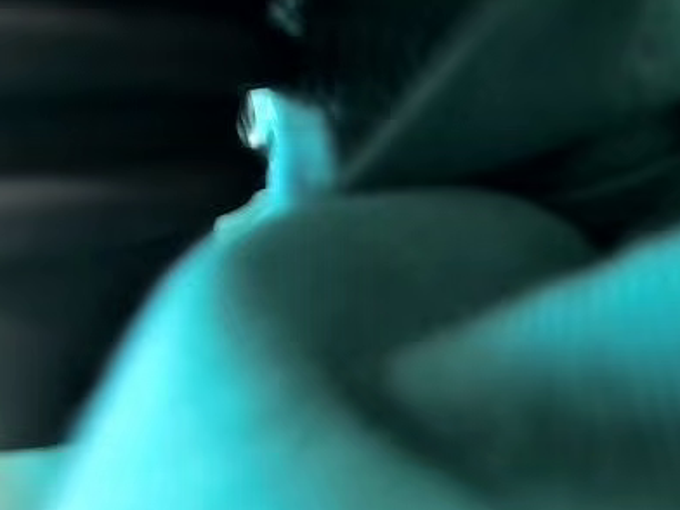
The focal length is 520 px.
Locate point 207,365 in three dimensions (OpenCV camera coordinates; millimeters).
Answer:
(-19, 16, 77)

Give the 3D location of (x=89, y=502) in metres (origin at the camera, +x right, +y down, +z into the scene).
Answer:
(-0.034, 0.034, 0.070)

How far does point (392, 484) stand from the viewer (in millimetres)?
63

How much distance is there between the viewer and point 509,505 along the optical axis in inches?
2.55

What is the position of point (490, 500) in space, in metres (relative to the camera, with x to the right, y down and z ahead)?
(0.020, 0.033, 0.065)

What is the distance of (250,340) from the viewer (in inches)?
3.12

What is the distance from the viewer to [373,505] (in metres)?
0.061

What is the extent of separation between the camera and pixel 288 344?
81mm

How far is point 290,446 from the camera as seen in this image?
6.7 centimetres

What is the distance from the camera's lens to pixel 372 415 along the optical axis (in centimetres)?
7.4

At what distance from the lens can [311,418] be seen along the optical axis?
70 millimetres

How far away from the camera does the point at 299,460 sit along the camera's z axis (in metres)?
0.066
